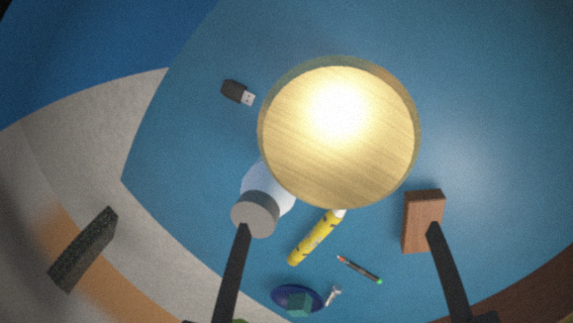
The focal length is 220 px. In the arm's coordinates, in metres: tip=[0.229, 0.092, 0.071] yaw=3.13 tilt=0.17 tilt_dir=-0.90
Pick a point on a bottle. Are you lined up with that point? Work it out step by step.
Bottle: at (260, 201)
Spot straight below the gripper: (345, 165)
Error right in the picture ≈ -0.048 m
Error up in the picture ≈ 0.007 m, after correcting for the viewing angle (in raw pixels, the point is below the landing spot)
Picture right, in the arm's axes = (cos(yaw), sin(yaw)) = (cos(3.13), sin(3.13)) = (-1.000, 0.012)
Picture up, in the arm's axes = (-sin(yaw), cos(yaw)) = (-0.012, -1.000)
Move = error right × picture right + error up × picture up = -0.048 × (-1.000, 0.012) + 0.007 × (-0.012, -1.000) = (0.048, -0.008) m
Target = tip + move = (0.229, 0.092) + (0.048, -0.008) = (0.277, 0.084) m
Distance to move = √(0.048² + (-0.008)²) = 0.049 m
Lined up (within 0.02 m)? 0.049 ≥ 0.02, so no
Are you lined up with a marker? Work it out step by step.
Marker: at (316, 236)
Spot straight below the gripper: (345, 165)
Error right in the picture ≈ -0.029 m
Error up in the picture ≈ -0.101 m
Picture right, in the arm's axes = (cos(yaw), sin(yaw)) = (cos(3.13), sin(3.13)) = (-1.000, 0.012)
Picture up, in the arm's axes = (-sin(yaw), cos(yaw)) = (-0.012, -1.000)
Move = error right × picture right + error up × picture up = -0.029 × (-1.000, 0.012) + (-0.101) × (-0.012, -1.000) = (0.030, 0.101) m
Target = tip + move = (0.229, 0.092) + (0.030, 0.101) = (0.259, 0.193) m
Distance to move = √(0.030² + 0.101²) = 0.105 m
Lined up (within 0.02 m)? 0.105 ≥ 0.02, so no
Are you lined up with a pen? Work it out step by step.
Pen: at (359, 269)
Spot straight below the gripper: (345, 165)
Error right in the picture ≈ 0.030 m
Error up in the picture ≈ -0.172 m
Picture right, in the arm's axes = (cos(yaw), sin(yaw)) = (cos(3.13), sin(3.13)) = (-1.000, 0.012)
Picture up, in the arm's axes = (-sin(yaw), cos(yaw)) = (-0.012, -1.000)
Move = error right × picture right + error up × picture up = 0.030 × (-1.000, 0.012) + (-0.172) × (-0.012, -1.000) = (-0.028, 0.172) m
Target = tip + move = (0.229, 0.092) + (-0.028, 0.172) = (0.201, 0.264) m
Distance to move = √((-0.028)² + 0.172²) = 0.174 m
Lined up (within 0.02 m)? 0.174 ≥ 0.02, so no
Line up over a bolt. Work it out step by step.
Bolt: at (335, 290)
Spot straight below the gripper: (345, 165)
Error right in the picture ≈ 0.000 m
Error up in the picture ≈ -0.223 m
Picture right, in the arm's axes = (cos(yaw), sin(yaw)) = (cos(3.13), sin(3.13)) = (-1.000, 0.012)
Picture up, in the arm's axes = (-sin(yaw), cos(yaw)) = (-0.012, -1.000)
Move = error right × picture right + error up × picture up = 0.000 × (-1.000, 0.012) + (-0.223) × (-0.012, -1.000) = (0.003, 0.223) m
Target = tip + move = (0.229, 0.092) + (0.003, 0.223) = (0.232, 0.315) m
Distance to move = √(0.003² + 0.223²) = 0.223 m
Lined up to begin with (within 0.02 m)? 0.223 ≥ 0.02, so no
